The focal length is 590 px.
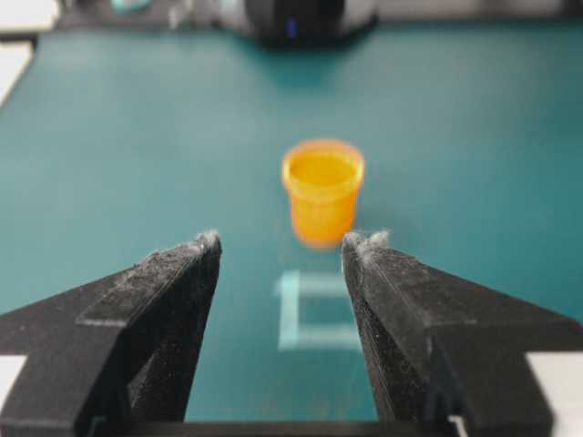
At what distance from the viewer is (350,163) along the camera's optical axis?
0.43 m

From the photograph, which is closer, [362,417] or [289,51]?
[362,417]

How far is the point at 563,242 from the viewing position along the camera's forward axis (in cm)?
44.6

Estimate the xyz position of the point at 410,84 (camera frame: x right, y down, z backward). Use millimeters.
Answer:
(128, -149, -618)

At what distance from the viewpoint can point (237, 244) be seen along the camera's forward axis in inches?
17.84

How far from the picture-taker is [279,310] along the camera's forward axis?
40.5cm

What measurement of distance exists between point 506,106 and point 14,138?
478 millimetres

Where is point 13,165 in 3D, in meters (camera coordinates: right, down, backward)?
(-0.248, -0.056, -0.533)

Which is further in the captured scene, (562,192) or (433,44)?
(433,44)

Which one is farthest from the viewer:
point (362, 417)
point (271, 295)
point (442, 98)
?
point (442, 98)

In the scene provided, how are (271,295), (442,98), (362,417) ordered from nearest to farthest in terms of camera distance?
(362,417) → (271,295) → (442,98)

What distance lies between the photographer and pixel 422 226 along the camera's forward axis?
463 millimetres

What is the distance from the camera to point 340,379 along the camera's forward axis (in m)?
0.36

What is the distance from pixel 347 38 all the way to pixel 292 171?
315 mm

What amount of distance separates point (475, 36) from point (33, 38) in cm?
52.8

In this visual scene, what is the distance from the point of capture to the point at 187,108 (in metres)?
0.59

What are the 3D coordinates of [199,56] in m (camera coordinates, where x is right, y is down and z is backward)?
(-0.100, -0.193, -0.671)

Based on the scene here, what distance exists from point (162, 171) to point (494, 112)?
322 mm

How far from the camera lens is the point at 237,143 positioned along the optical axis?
1.803 feet

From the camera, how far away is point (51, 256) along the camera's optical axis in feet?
1.47

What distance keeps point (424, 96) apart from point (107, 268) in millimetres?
355

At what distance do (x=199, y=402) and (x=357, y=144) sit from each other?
28.7 centimetres
